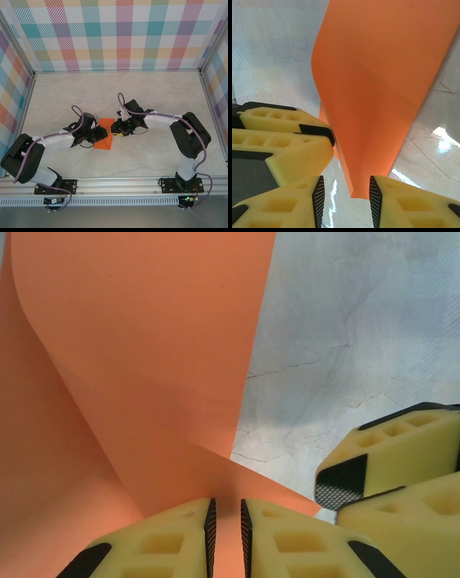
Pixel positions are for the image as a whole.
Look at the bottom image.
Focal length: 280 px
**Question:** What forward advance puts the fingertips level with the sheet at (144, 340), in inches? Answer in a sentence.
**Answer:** The gripper's remaining advance to be level with the sheet at (144, 340) is 1.4 inches.

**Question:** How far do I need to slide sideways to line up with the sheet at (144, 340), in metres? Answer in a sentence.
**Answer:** The left/right gap between the gripper fingers and the sheet at (144, 340) measures 0.030 metres left.

